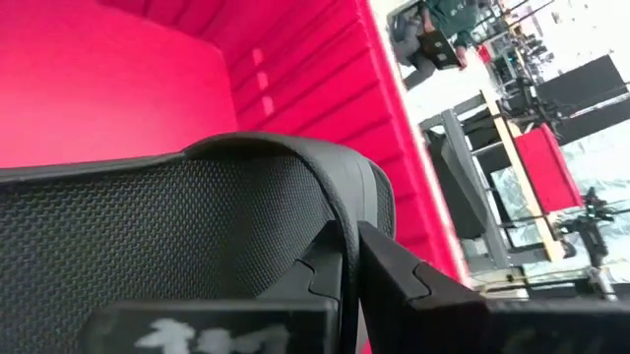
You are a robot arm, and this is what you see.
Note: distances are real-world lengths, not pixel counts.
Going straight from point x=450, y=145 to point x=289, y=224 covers 207.2 cm.
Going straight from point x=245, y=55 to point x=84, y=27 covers 15.3 cm.
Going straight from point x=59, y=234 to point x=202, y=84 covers 28.4 cm.
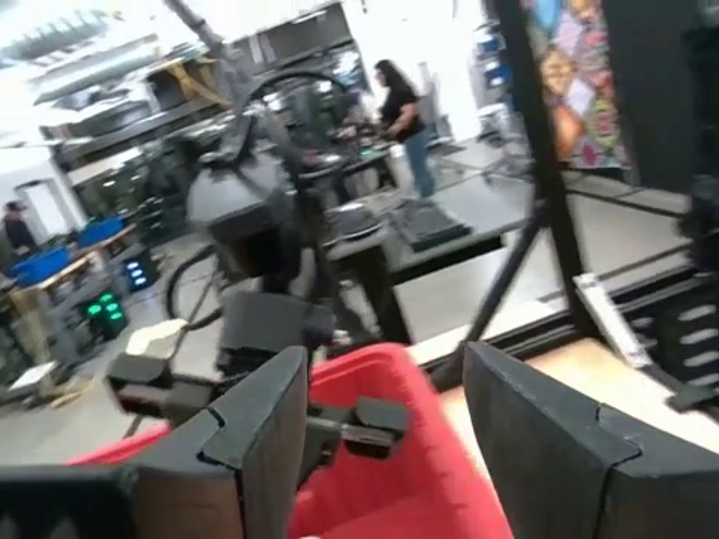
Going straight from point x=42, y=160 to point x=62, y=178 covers 26.6 cm.
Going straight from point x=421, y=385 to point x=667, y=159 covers 351.8 cm.
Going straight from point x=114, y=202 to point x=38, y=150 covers 94.8 cm.
